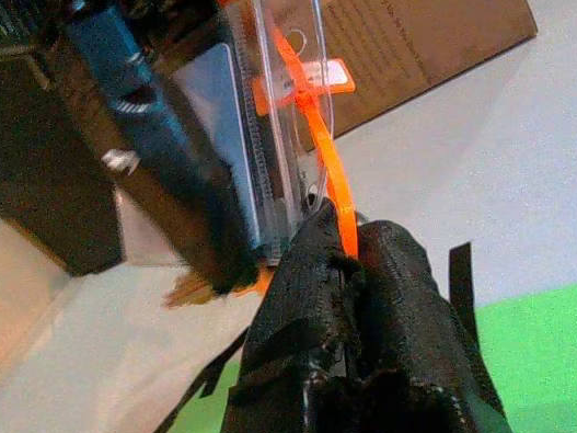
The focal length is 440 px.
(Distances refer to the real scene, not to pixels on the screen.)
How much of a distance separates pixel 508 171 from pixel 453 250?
0.09m

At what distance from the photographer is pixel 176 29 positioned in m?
0.12

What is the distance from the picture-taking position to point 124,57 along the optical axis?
99 mm

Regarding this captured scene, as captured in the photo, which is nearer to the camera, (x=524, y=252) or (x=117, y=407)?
(x=524, y=252)

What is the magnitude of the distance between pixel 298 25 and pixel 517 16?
49.5cm

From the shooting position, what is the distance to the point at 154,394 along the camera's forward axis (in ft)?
1.53

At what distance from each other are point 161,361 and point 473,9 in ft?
1.77

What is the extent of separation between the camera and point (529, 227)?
0.32 metres

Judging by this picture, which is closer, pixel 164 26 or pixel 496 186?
pixel 164 26

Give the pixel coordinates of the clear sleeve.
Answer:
(281,80)

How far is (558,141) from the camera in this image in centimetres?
36.0

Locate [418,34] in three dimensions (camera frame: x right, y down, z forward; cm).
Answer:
(16.0, -22.4, 52.9)

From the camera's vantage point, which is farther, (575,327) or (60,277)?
(60,277)

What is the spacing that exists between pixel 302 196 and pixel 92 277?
0.90 m

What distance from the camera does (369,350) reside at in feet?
0.21

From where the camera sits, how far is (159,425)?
42.4 cm

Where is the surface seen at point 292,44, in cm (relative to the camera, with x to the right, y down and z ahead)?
(0.1, -4.5, 11.5)

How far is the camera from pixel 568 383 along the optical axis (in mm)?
227
